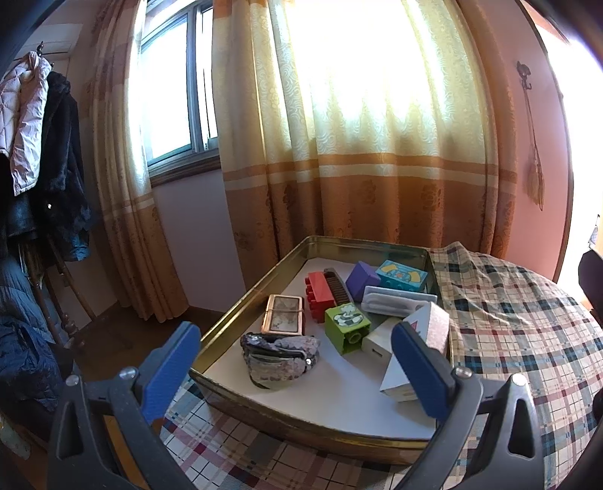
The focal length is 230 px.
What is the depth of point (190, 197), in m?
0.978
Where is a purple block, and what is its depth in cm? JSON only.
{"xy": [363, 276], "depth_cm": 27.2}
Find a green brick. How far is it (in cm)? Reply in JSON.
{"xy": [346, 339], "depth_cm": 20.7}
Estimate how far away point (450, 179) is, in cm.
55.8
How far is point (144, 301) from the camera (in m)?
1.155
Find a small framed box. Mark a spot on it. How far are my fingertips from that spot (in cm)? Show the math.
Where the fingertips would meet: at (294, 318), depth ≈ 13.1 cm
Small framed box: at (283, 317), depth ≈ 23.9 cm
Ahead = object depth − fingertip depth = 23.9 − 13.1 = 10.8 cm
Right of the fingertips ≈ -1.2 cm
Down from the fingertips ≈ 2.8 cm
Distance = √(ahead² + right² + down²) = √(10.8² + (-1.2)² + 2.8²) = 11.2 cm
